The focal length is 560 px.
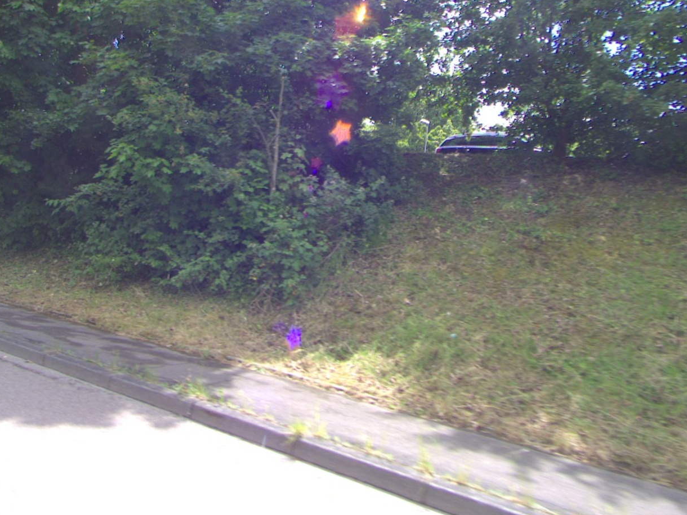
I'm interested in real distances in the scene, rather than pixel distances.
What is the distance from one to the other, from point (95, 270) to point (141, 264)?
1.18 metres

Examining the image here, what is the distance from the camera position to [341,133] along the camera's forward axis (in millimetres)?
11538

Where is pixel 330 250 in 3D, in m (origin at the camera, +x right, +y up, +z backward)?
(-0.24, 0.12, -9.70)

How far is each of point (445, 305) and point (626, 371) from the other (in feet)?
7.41

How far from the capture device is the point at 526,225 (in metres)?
9.63

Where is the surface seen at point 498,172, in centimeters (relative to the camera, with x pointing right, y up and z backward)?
(323, 174, -1203)

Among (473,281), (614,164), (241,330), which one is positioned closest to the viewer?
(241,330)

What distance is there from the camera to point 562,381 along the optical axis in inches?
231

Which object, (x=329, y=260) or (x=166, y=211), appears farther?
(x=166, y=211)

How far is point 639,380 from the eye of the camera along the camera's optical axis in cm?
593

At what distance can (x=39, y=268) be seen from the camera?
1027cm

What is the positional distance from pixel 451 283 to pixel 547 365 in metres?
2.20

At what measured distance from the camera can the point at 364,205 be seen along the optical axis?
9.62m

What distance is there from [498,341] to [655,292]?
2298mm

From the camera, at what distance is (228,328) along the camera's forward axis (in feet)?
24.7

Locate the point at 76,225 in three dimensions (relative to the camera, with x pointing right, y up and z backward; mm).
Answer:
(-5661, 644, -11349)

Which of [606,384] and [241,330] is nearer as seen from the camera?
[606,384]

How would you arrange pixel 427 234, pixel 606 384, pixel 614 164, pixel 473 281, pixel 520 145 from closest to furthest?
pixel 606 384, pixel 473 281, pixel 427 234, pixel 614 164, pixel 520 145

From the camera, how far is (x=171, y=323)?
24.5ft

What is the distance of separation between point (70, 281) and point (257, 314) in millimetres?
3913

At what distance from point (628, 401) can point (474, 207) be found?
18.5ft

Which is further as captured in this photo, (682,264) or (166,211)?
(166,211)

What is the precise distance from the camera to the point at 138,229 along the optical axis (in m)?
8.67
